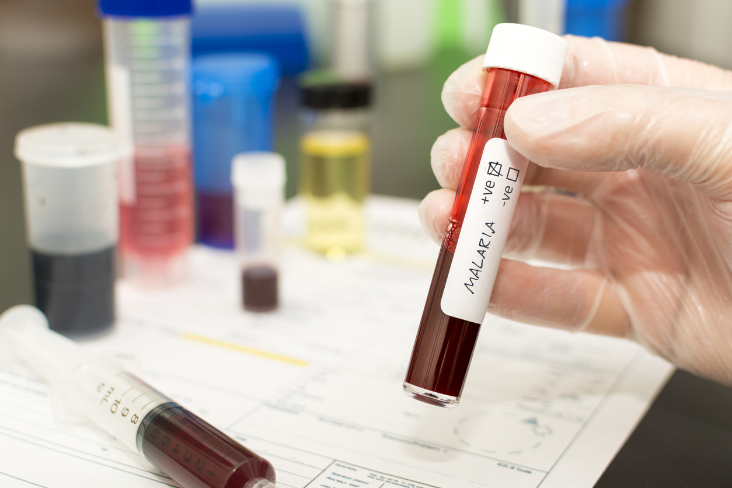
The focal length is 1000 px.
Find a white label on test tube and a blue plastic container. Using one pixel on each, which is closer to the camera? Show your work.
White label on test tube: pixel (484, 231), depth ≈ 25.5 cm
Blue plastic container: pixel (227, 132), depth ≈ 40.5 cm
Comparison: 25.5 < 40.5
Answer: white label on test tube
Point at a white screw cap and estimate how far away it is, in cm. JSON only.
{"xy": [527, 51], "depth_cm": 24.8}
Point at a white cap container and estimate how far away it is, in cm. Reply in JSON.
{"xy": [72, 222], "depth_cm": 32.5}
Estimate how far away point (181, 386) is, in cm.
30.3
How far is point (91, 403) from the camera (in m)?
0.277
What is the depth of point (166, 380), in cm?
30.7
